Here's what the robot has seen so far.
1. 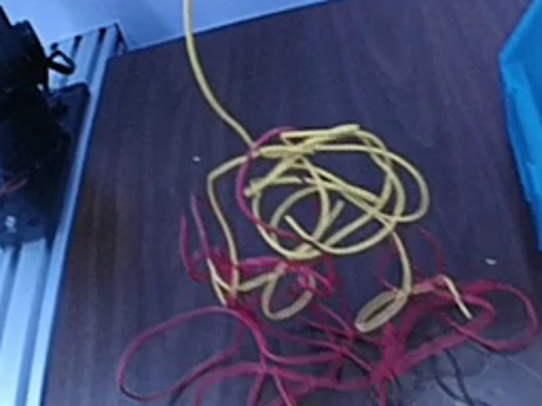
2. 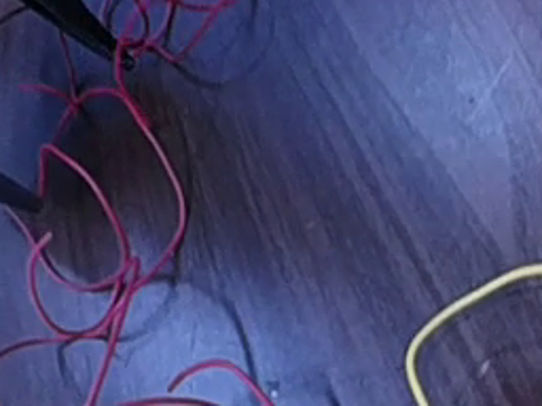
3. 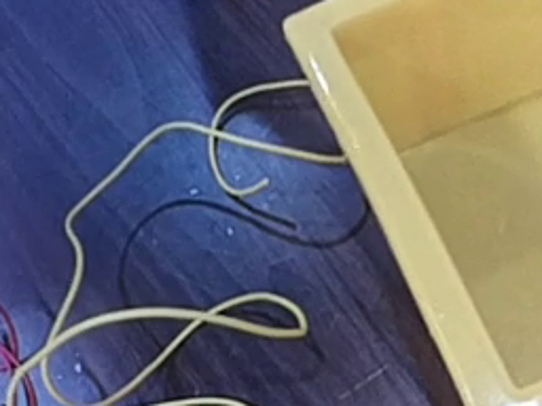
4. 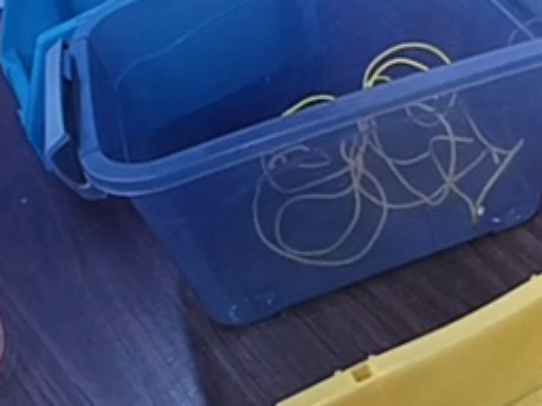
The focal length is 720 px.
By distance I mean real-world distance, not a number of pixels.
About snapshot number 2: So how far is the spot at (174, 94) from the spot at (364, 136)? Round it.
around 3 inches

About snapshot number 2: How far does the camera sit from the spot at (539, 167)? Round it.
around 8 inches

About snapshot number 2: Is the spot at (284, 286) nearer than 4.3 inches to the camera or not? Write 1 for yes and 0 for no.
0

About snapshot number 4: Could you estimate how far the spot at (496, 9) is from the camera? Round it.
around 15 inches

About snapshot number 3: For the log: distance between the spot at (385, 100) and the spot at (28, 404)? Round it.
around 6 inches

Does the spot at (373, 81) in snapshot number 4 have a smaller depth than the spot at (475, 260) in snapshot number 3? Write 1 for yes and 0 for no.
0

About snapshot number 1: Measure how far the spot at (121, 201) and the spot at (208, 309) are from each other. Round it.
around 6 inches

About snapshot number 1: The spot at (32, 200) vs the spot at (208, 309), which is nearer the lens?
the spot at (208, 309)

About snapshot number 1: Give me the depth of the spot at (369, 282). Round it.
around 17 inches

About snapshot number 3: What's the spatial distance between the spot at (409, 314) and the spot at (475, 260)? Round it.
around 1 inch

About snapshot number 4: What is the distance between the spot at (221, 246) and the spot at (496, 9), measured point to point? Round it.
around 8 inches

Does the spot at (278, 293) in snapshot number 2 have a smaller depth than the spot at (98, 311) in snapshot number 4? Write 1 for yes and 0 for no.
1

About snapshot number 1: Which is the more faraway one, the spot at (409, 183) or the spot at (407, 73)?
the spot at (407, 73)

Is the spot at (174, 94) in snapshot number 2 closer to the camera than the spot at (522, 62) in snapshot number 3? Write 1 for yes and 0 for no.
0

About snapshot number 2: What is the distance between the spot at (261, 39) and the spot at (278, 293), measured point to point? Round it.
around 4 inches

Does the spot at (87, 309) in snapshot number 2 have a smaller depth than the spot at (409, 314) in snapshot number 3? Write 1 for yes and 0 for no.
0

